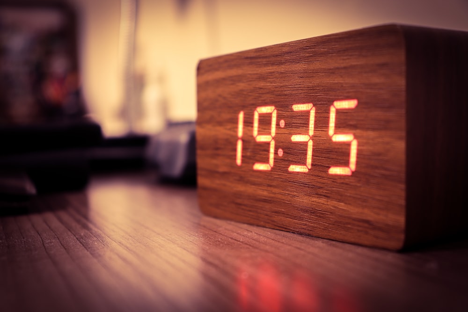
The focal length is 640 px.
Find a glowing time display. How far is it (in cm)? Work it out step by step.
Position in the image: (300, 137)
Edges: (237, 137), (356, 139)
Apparent size = sqrt((356 - 237)^2 + (139 - 137)^2) = 119 px
Real size ≈ 4.2 cm
Depth = focal length * real size / apparent size = 640 * 4.2 / 119 = 22.6 cm
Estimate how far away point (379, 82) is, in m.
0.20
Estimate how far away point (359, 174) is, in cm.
21.1
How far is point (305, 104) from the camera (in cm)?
22.6
